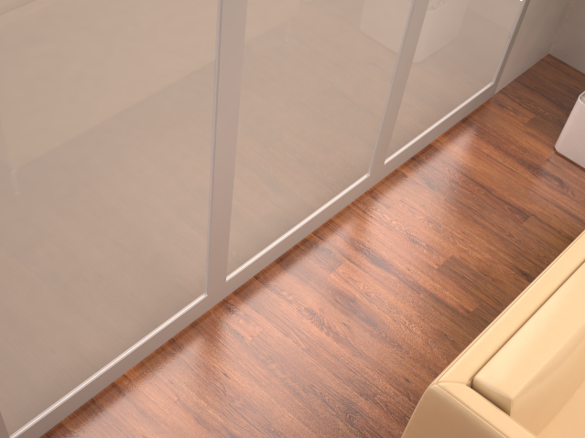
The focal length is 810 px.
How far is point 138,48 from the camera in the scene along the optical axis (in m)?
2.09

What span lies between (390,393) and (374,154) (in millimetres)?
1108

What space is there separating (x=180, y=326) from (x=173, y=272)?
349mm

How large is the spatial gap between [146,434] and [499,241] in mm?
1831

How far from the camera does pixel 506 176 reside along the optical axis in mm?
4008

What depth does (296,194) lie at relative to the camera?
3.25 meters

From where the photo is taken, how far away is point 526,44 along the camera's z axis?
4.38 metres

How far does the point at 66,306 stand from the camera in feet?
8.04

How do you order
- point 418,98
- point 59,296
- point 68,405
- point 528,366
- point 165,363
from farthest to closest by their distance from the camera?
point 418,98
point 165,363
point 68,405
point 59,296
point 528,366

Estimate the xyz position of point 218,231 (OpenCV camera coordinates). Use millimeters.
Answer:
(-266, 47, 2916)

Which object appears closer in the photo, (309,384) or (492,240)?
(309,384)

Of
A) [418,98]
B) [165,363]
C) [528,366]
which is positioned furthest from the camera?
[418,98]

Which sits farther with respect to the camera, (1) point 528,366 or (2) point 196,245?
(2) point 196,245

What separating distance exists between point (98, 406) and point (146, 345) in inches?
11.2

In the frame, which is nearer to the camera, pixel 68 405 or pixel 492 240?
pixel 68 405

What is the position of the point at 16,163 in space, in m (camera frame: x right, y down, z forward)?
(-0.66, -0.13, 1.97)

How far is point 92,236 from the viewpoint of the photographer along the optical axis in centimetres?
236

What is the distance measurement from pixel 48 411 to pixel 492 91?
9.24ft

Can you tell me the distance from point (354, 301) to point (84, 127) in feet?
5.24

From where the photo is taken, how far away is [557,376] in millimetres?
2274

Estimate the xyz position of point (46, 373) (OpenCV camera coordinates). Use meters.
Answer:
(-0.80, 0.50, 2.56)

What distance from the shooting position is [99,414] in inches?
112

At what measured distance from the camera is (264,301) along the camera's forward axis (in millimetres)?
3303
